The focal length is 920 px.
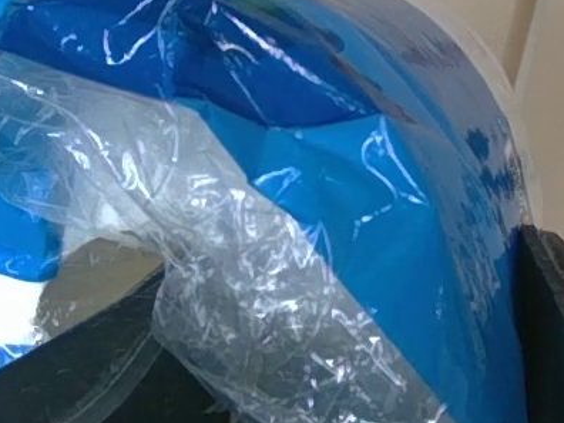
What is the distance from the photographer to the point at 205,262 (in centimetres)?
11.5

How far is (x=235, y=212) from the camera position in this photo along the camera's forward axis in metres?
0.112

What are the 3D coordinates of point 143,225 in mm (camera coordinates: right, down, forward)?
(-17, 2, 120)

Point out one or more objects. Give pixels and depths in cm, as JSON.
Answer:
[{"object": "roll", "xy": [329, 133], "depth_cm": 11.1}]

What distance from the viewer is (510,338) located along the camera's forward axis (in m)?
0.124

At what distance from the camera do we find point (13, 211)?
0.132m

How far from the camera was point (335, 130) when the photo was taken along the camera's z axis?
0.111 metres

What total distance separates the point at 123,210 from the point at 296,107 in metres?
0.027

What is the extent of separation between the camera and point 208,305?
4.53 inches

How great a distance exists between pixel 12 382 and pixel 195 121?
3.7 centimetres

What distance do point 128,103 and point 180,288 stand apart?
2.4 cm

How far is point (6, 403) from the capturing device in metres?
0.085

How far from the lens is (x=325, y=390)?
11.1 centimetres

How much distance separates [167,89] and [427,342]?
4.4cm

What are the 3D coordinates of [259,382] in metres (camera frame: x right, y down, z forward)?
(-0.002, 0.021, 0.114)
